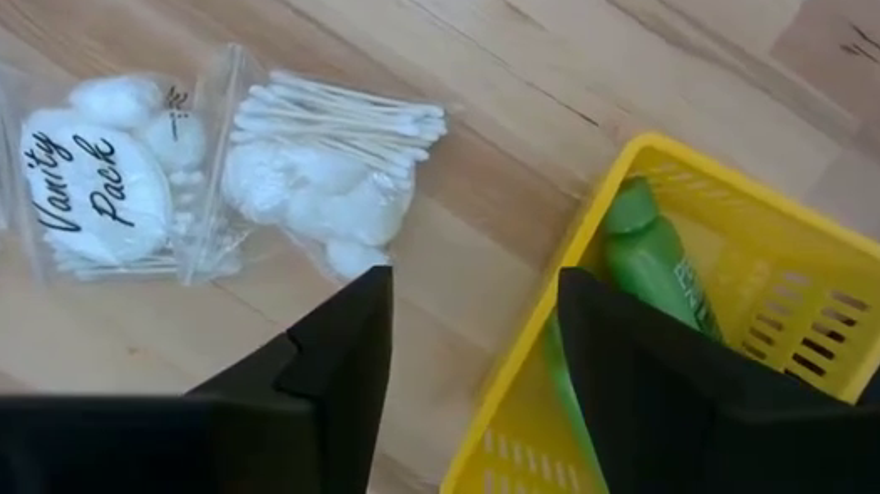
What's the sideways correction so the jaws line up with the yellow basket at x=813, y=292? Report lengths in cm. 14.6 cm to the right
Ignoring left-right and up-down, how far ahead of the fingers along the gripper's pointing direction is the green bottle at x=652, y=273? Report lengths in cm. 8.7 cm
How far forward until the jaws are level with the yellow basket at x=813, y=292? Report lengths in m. 0.094 m
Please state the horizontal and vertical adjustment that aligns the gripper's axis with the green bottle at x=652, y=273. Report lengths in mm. 76 mm to the right / 45 mm down
